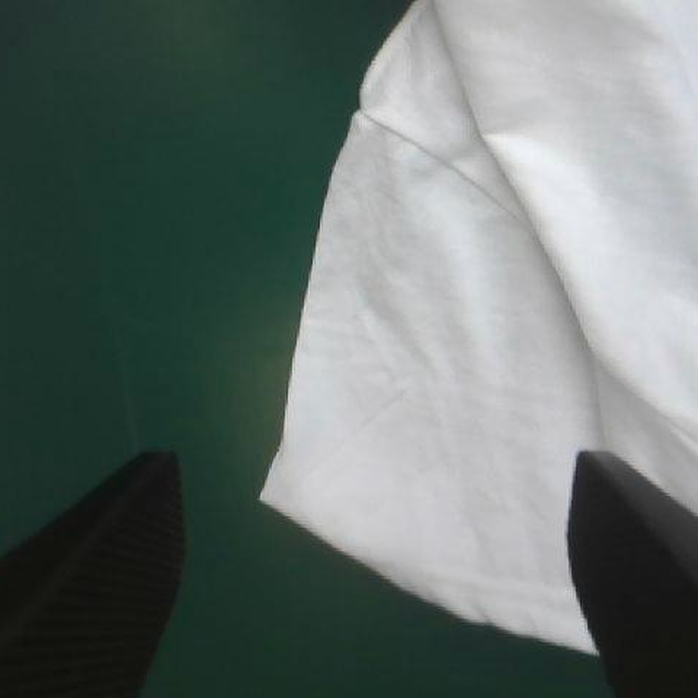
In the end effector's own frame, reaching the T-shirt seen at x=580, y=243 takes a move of 6.7 cm to the right, 1.0 cm up and 12.5 cm forward.
